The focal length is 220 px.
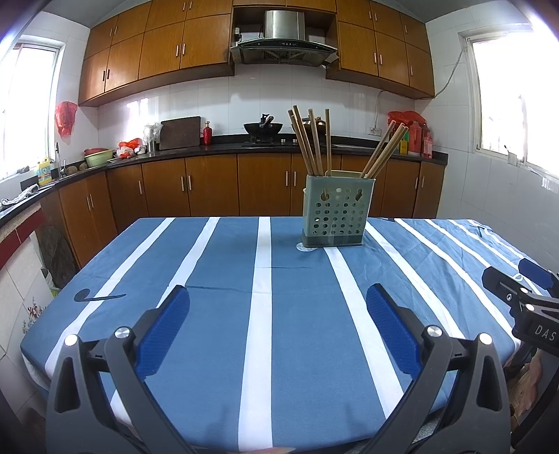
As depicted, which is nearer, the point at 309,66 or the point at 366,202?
the point at 366,202

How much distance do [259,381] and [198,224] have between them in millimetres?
426

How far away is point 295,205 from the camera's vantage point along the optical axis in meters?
1.631

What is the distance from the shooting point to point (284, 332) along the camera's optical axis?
0.234 metres

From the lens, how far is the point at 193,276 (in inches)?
12.82

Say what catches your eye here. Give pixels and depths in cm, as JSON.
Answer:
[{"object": "perforated green holder", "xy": [337, 215], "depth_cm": 40.6}]

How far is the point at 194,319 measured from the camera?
244 mm

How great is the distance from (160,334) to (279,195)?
5.060 feet

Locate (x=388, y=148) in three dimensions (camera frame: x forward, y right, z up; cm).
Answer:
(33.5, 19.8, 14.5)

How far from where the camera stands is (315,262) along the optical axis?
37.8cm

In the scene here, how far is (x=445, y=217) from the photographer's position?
168.8 cm

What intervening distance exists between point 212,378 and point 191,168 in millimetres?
1500

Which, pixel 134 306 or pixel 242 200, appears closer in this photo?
pixel 134 306

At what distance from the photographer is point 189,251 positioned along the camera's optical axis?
15.79 inches

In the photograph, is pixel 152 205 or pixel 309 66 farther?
pixel 309 66

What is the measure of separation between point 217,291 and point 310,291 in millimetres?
138

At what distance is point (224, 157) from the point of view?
4.695 feet

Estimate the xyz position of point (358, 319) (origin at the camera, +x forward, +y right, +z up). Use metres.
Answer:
(0.250, 0.105, -0.120)
